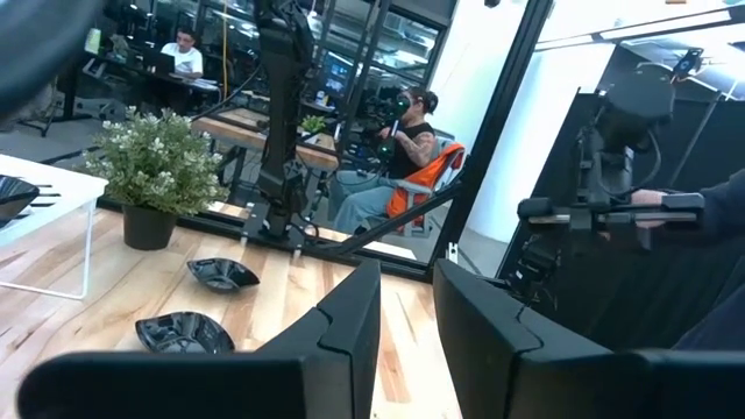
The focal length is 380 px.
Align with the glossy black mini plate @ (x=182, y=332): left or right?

Left, that's it.

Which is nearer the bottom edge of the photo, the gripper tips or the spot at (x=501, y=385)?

The spot at (x=501, y=385) is closer to the bottom edge than the gripper tips.

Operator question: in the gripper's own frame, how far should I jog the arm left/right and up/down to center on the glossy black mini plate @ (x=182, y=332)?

Move 23.4 cm to the left and 22.1 cm down.

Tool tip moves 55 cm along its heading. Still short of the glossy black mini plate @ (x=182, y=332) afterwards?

No.

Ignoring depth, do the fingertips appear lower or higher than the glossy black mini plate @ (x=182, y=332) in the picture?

In the picture, the fingertips appear higher than the glossy black mini plate @ (x=182, y=332).

